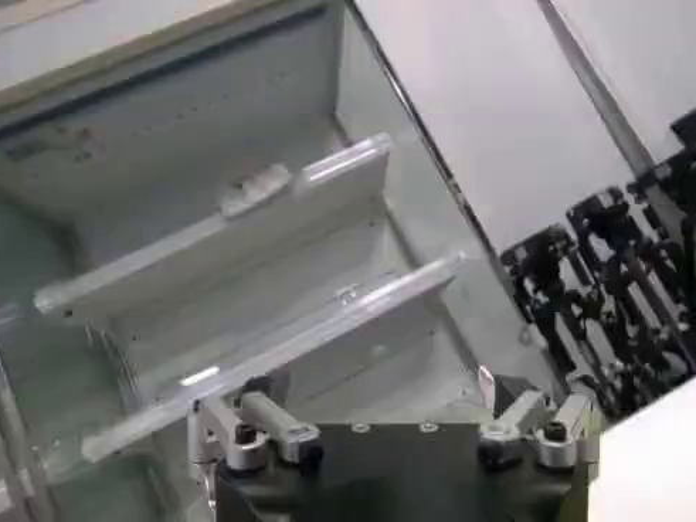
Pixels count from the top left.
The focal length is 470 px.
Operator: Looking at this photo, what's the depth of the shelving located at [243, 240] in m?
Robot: Roughly 1.24 m.
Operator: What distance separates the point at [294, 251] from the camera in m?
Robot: Roughly 1.45 m.
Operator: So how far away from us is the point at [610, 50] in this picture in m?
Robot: Roughly 1.91 m.
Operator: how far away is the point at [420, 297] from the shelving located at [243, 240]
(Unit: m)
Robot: Roughly 0.54 m.
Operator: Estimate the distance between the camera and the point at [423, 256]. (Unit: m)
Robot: Roughly 1.38 m.
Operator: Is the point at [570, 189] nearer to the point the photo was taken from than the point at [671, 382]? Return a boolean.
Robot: False
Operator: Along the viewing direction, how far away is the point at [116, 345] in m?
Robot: Roughly 1.33 m.
